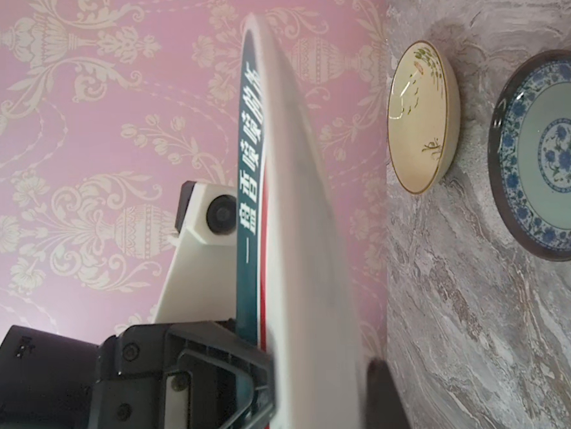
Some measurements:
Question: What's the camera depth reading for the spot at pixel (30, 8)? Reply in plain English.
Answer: The spot at pixel (30, 8) sits about 694 mm away.

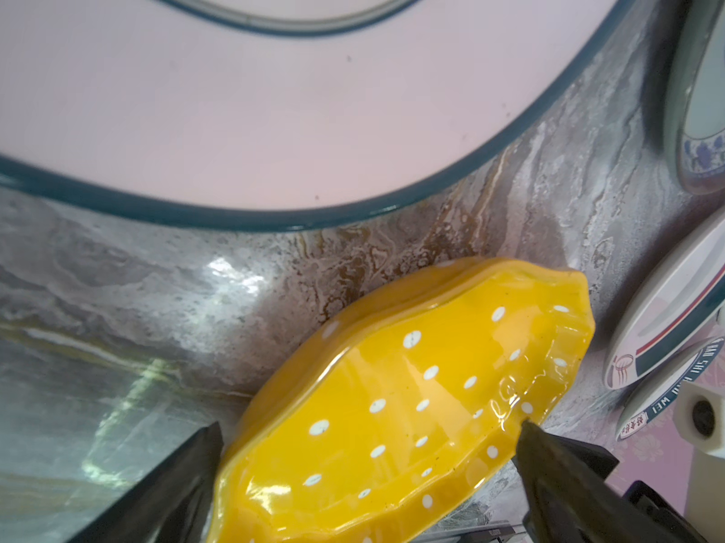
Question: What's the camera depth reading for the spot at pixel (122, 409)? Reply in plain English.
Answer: The spot at pixel (122, 409) sits about 93 mm away.

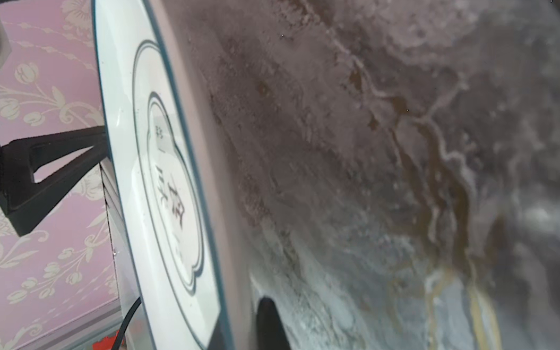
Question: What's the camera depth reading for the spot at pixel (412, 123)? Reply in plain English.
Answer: The spot at pixel (412, 123) sits about 97 mm away.

